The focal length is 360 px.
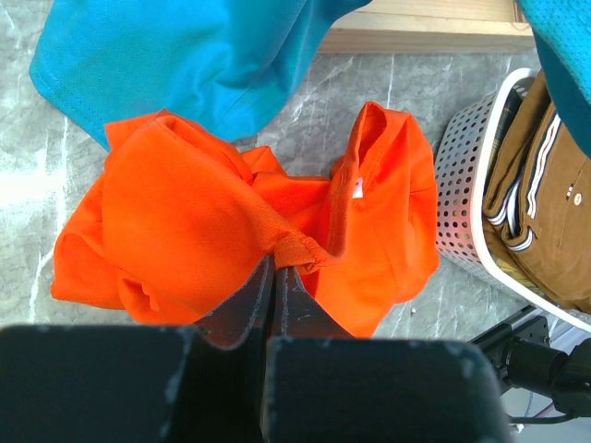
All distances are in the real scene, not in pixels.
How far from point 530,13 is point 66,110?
0.850 ft

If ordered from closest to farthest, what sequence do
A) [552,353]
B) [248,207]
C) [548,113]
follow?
1. [248,207]
2. [548,113]
3. [552,353]

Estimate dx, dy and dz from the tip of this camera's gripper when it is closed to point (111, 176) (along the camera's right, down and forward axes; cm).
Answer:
(-8.1, -4.0, 2.1)

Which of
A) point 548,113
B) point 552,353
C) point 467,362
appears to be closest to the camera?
point 467,362

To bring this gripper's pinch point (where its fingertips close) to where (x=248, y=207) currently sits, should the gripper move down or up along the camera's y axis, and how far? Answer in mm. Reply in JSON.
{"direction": "up", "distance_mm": 25}

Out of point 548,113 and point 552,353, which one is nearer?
point 548,113

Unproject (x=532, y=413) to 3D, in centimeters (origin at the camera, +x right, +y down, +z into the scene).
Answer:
(36.5, 29.1, 54.8)

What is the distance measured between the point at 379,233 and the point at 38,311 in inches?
9.65

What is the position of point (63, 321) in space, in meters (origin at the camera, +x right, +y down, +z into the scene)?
(-0.161, 0.068, 0.249)

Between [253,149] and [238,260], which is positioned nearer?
[238,260]

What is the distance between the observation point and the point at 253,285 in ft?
0.360

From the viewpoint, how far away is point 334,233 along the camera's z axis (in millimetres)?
177

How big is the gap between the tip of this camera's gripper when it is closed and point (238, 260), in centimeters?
2.2

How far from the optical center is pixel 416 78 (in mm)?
427

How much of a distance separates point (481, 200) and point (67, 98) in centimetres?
37.0

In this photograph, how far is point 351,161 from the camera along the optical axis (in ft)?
0.731

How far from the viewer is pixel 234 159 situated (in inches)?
8.74

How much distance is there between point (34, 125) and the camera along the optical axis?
241mm

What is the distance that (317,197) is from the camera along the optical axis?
0.838 ft

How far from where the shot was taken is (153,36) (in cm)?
23.2

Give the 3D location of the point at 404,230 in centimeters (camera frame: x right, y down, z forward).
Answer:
(8.6, 0.5, 27.9)

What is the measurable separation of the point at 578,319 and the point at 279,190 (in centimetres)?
42.9

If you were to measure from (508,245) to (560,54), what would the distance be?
0.311 m

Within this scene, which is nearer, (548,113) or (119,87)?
(119,87)

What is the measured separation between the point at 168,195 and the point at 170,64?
0.129 m

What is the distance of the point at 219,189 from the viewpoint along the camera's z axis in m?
0.158

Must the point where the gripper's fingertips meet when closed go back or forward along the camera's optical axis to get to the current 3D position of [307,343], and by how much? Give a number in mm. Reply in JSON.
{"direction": "back", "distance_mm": 116}
